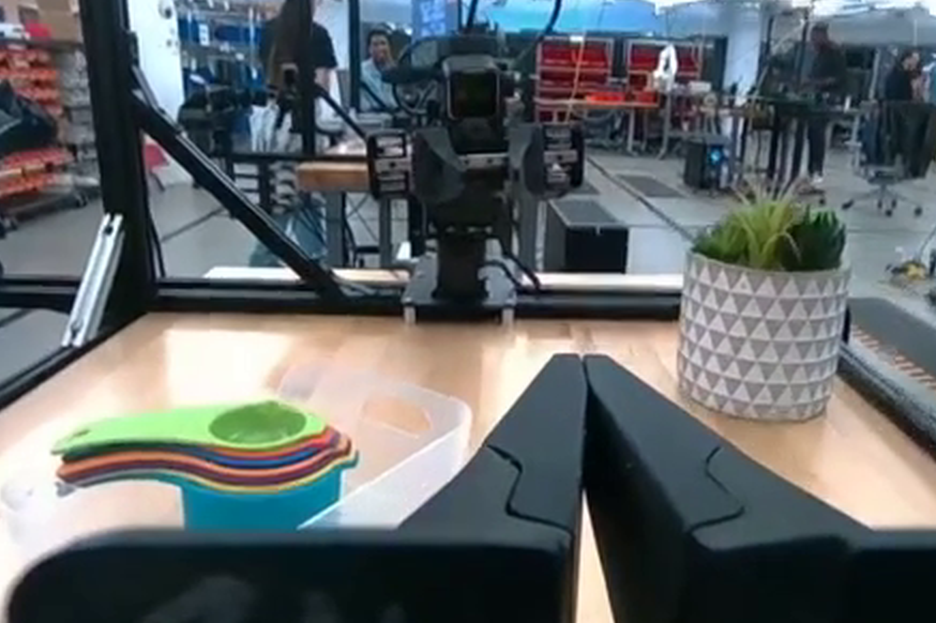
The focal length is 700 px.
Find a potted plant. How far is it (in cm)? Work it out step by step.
Pixel: (763, 302)
Opposite edges: (751, 418), (775, 197)
Size in pixels = sqrt((775 - 751)**2 + (418 - 197)**2) = 222 px
Real size ~ 17.9 cm
Depth = focal length * real size / size in pixels = 700 * 17.9 / 222 = 56.4 cm
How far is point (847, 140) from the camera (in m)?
5.062
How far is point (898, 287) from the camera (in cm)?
392.1
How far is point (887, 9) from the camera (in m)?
4.766
